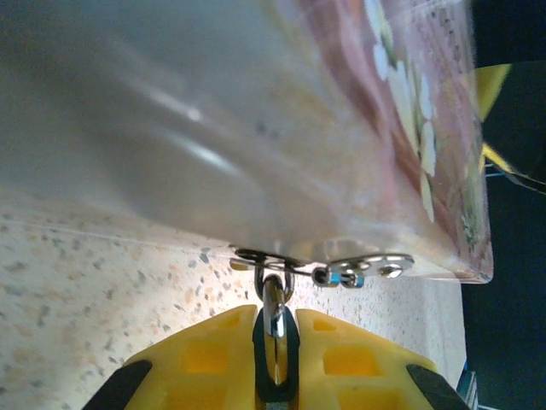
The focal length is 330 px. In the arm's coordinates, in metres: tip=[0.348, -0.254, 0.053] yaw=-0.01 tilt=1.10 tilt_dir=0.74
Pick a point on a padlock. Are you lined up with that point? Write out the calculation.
Padlock: at (273, 310)
Going straight down, the gripper lands at: (182, 313)
Offset right in the picture: about -0.020 m, ignoring height (the point only appears right of the landing spot because of the viewpoint)
Offset up in the picture: about 0.008 m
Picture right, in the arm's axes = (cos(yaw), sin(yaw)) = (cos(-0.01), sin(-0.01)) = (1.000, -0.010)
Picture up, in the arm's axes = (-sin(yaw), cos(yaw)) = (0.010, 1.000)
Move = offset right * picture right + offset up * picture up = -0.020 * (1.000, -0.010) + 0.008 * (0.010, 1.000) = (-0.020, 0.008) m
New position = tip + move = (0.348, -0.254) + (-0.020, 0.008) = (0.328, -0.246) m
Length of the move = sqrt((-0.020)^2 + 0.008^2) = 0.022 m
Lined up (within 0.02 m)? 0.022 >= 0.02, so no
